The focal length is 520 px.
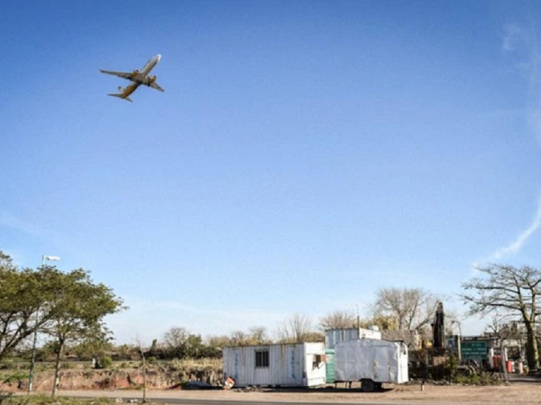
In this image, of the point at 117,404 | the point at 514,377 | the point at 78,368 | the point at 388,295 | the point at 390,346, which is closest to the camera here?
the point at 117,404

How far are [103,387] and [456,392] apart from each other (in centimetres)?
2686

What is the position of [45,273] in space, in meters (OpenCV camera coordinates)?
(-11.21, 3.52, 25.98)

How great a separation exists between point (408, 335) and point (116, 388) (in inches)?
988

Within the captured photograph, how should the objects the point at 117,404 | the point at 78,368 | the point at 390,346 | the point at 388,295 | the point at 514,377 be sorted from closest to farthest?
the point at 117,404 → the point at 390,346 → the point at 514,377 → the point at 78,368 → the point at 388,295

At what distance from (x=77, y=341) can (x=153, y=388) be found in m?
13.9

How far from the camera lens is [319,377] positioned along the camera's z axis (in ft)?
116

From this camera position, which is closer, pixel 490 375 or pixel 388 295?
pixel 490 375

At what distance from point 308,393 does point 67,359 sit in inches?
1585

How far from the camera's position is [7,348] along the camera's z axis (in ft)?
80.4

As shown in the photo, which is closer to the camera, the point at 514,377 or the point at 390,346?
the point at 390,346

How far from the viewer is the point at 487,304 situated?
150 feet

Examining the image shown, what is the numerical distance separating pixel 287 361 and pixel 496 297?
21.4 meters

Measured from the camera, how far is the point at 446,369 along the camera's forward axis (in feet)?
111

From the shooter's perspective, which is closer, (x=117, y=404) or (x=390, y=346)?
(x=117, y=404)

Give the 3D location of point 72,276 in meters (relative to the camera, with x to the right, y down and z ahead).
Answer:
(-10.05, 3.75, 26.48)

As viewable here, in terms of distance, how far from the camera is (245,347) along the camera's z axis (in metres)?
36.8

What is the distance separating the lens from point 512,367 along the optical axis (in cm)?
4326

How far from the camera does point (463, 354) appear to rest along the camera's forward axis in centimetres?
4091

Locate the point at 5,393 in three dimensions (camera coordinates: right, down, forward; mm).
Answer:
(-16017, 11549, 31599)

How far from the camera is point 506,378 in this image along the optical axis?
3159 cm

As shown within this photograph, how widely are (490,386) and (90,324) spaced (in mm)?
22671

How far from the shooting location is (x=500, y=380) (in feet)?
106
